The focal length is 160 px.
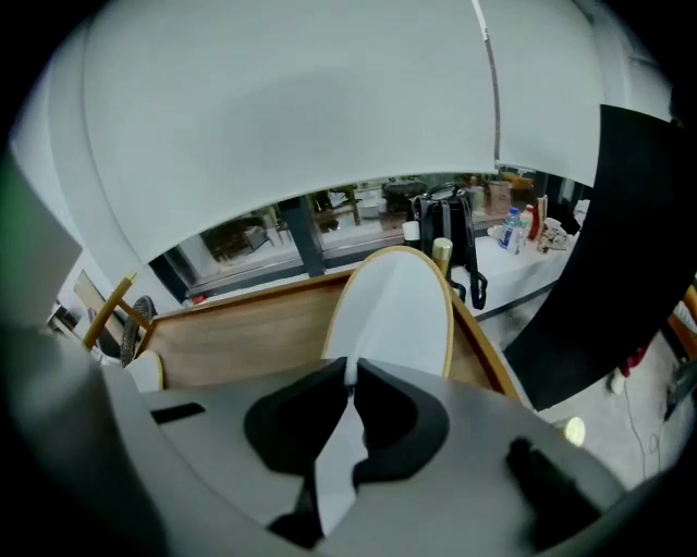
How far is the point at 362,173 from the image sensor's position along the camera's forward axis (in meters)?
0.473

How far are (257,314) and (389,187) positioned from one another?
0.858 metres

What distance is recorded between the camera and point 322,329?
0.661ft

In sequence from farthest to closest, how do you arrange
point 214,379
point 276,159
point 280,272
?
point 280,272
point 276,159
point 214,379

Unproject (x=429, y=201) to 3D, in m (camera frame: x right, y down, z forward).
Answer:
(0.264, -0.258, 0.499)

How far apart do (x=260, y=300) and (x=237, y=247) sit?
0.977 m

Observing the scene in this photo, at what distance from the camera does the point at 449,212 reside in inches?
18.81

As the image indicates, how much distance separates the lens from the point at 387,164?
1.517 ft

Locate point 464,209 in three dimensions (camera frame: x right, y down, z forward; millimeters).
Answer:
(396, -240, 488)

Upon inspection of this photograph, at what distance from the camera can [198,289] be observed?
31.80 inches

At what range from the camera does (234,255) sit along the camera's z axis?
1.009m

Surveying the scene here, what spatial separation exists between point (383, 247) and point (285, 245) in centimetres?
58.5

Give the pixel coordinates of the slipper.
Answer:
(398, 310)

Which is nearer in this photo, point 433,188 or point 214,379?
point 214,379

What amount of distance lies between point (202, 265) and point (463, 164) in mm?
1633

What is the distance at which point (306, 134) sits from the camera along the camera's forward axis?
37.9 cm

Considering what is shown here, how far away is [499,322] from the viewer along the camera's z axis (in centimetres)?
77.0

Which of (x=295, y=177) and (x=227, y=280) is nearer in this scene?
(x=295, y=177)
